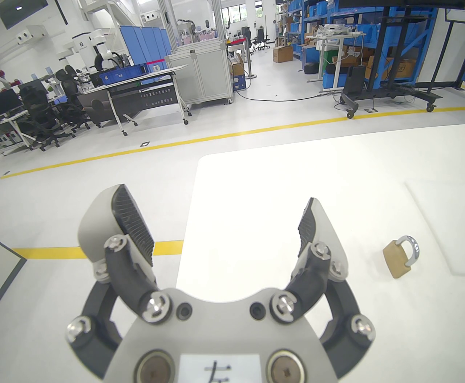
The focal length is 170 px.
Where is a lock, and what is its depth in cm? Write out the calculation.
Location: (400, 257)
Edge pixels: (396, 240), (409, 270)
Apparent size = √((409 - 396)² + (270 - 240)²) = 33 px
Physical size ≈ 4.1 cm
Distance = focal length × physical size / apparent size = 170 × 4.1 / 33 = 21.1 cm
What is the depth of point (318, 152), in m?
0.453
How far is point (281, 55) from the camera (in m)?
5.166
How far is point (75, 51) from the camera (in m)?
2.892
